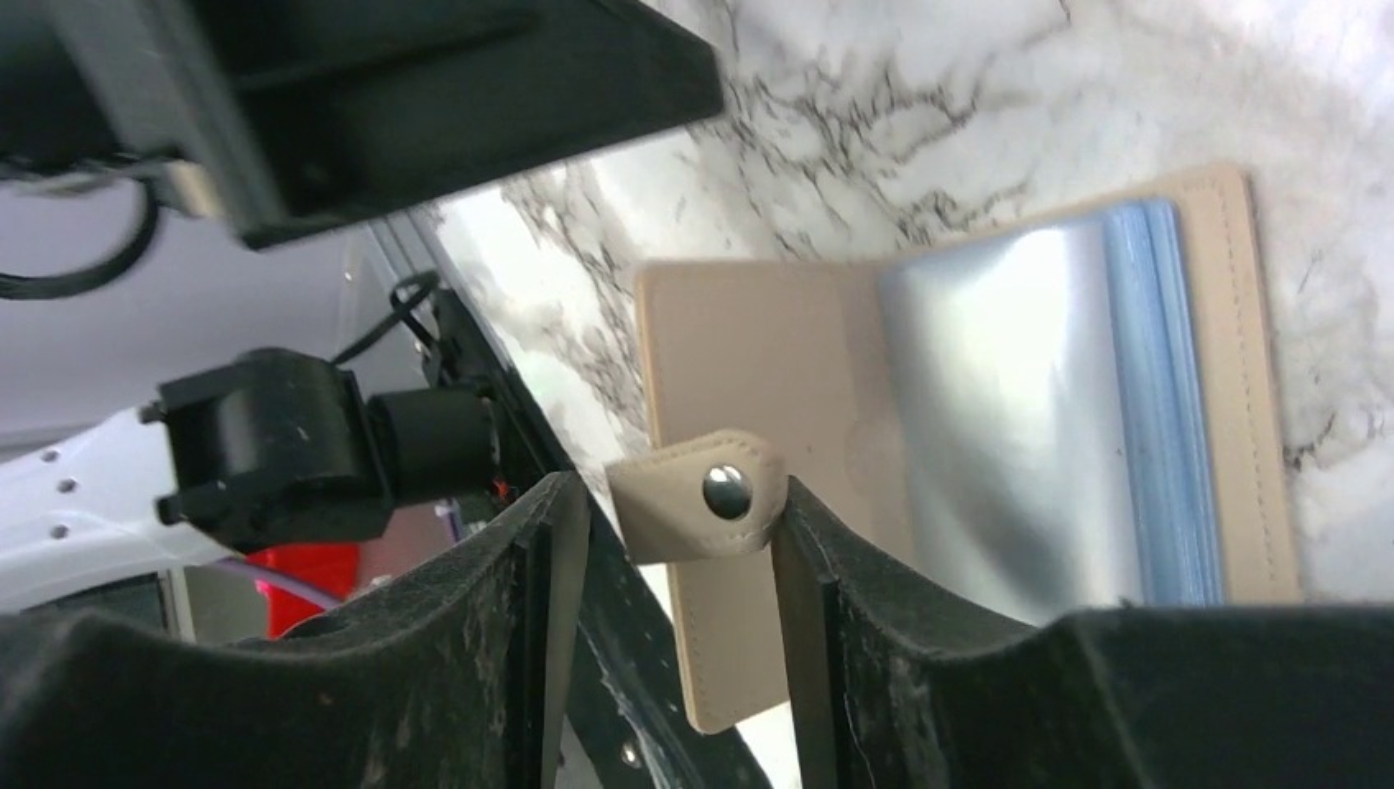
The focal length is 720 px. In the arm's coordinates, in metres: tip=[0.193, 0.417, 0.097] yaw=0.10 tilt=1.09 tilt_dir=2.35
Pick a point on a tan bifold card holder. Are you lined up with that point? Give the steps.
Tan bifold card holder: pixel (766, 370)
Where the gripper would land, going straight down: (844, 456)
Error right in the image ≈ -0.004 m
Error up in the image ≈ 0.022 m
Image right, in the arm's axes = (cos(yaw), sin(yaw)) = (cos(0.10), sin(0.10)) = (0.995, 0.100)
Image up, in the arm's axes = (-sin(yaw), cos(yaw)) = (-0.100, 0.995)
Move = error right × image right + error up × image up = -0.004 × (0.995, 0.100) + 0.022 × (-0.100, 0.995) = (-0.006, 0.021) m
Goal = tip + move = (0.193, 0.417) + (-0.006, 0.021) = (0.187, 0.438) m
Distance to move = √((-0.006)² + 0.021²) = 0.022 m
Lined up (within 0.02 m)? 0.022 ≥ 0.02, so no
